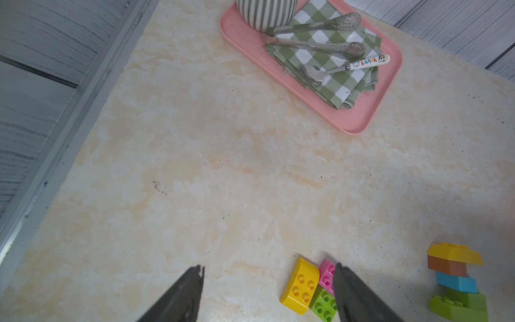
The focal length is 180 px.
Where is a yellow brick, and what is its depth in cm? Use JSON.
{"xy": [297, 295], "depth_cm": 23.9}
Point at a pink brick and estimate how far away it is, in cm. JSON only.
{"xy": [326, 269], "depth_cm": 25.4}
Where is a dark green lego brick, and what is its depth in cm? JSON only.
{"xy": [322, 305], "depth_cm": 24.1}
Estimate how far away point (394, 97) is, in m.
0.340
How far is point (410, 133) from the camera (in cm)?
33.2
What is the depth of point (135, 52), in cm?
28.1
